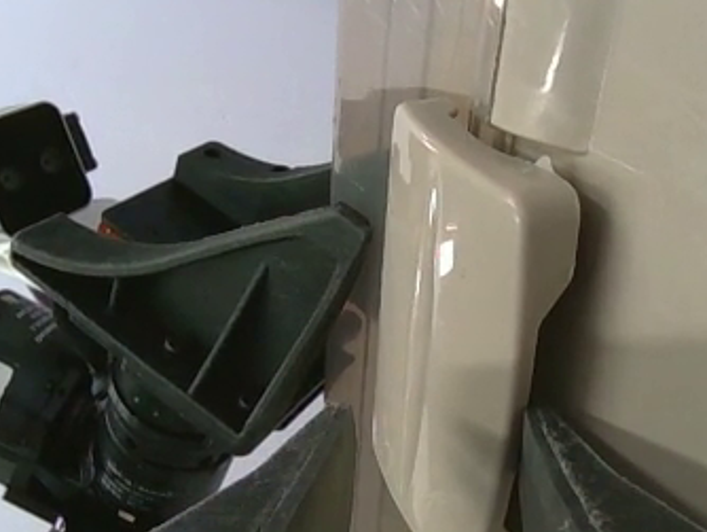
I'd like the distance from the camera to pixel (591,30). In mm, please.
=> Looking through the camera, pixel (591,30) is about 125 mm away.
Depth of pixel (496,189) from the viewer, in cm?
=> The estimated depth of pixel (496,189) from the camera is 13.2 cm.
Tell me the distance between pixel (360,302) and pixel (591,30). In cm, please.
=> As the crow flies, pixel (360,302) to pixel (591,30) is 12.9 cm.
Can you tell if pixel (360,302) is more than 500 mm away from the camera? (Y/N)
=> N
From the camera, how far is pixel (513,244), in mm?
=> From the viewpoint of this photo, pixel (513,244) is 130 mm away.
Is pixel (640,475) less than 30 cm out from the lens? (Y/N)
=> Y
